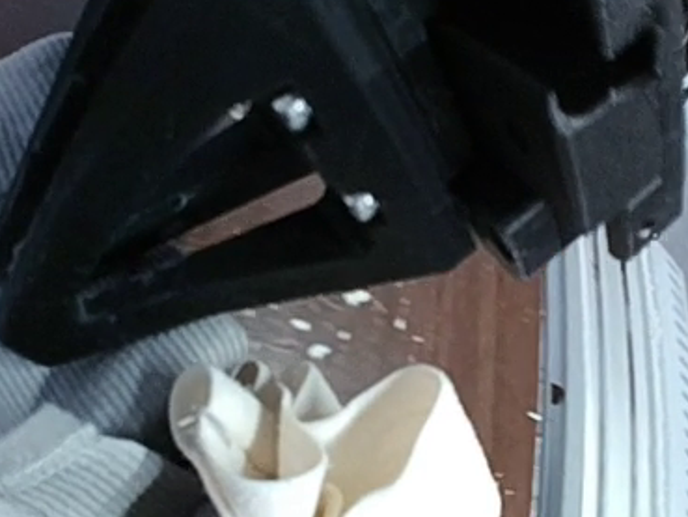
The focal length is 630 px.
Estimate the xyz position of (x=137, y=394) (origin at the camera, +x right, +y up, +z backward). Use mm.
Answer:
(-41, -27, -119)

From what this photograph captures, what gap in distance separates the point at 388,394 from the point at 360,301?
0.070 meters

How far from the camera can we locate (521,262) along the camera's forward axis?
8.8 centimetres

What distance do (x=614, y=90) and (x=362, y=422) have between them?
6.5 cm

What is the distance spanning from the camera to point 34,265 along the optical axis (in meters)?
0.093

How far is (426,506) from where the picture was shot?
0.321 ft

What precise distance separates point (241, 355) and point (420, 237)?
0.186 ft

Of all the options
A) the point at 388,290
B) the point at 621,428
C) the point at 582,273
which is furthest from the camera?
the point at 582,273

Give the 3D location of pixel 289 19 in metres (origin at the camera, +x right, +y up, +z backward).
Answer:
(-0.006, 0.028, -0.070)

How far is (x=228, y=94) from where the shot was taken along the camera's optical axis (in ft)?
0.254

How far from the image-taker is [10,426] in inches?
4.00

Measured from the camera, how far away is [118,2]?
0.082m

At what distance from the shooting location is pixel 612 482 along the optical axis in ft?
0.756

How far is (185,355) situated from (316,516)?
0.052 m

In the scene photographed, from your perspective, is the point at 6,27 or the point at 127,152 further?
the point at 6,27

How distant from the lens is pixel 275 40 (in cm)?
7.2

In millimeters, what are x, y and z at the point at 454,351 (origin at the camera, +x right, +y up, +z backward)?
(34, -29, -192)

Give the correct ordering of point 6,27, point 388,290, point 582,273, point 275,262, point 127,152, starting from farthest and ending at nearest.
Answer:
point 582,273
point 388,290
point 6,27
point 275,262
point 127,152

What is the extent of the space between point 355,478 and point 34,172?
0.071 m

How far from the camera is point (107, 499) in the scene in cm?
10.3

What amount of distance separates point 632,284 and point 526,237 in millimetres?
254

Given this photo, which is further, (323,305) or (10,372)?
(323,305)

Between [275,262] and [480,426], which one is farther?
[480,426]
